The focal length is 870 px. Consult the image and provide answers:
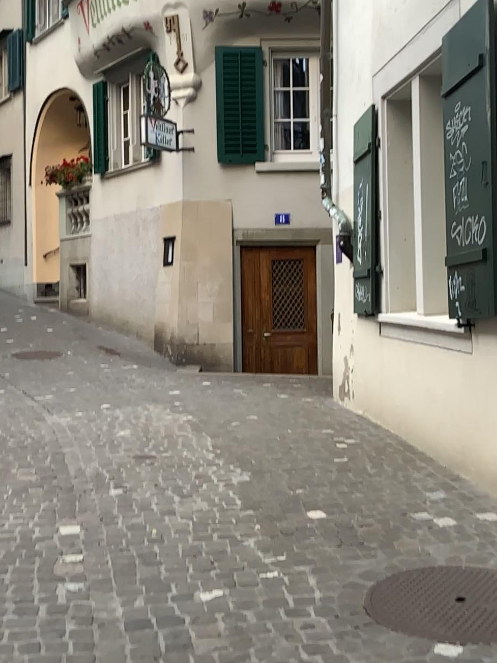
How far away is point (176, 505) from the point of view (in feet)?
15.1

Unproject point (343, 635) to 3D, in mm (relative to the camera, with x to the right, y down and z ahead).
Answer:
(333, 1053, 3085)

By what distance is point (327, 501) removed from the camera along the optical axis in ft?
15.2

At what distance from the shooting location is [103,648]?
9.90 ft

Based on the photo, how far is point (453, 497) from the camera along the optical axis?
4.62m

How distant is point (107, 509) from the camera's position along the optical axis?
179 inches

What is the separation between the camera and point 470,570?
3624mm

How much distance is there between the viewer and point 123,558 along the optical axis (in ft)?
12.7

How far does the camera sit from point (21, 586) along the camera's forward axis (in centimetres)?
353

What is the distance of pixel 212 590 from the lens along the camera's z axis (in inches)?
137

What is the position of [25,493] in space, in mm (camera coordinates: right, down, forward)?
(-1206, 870, 4826)
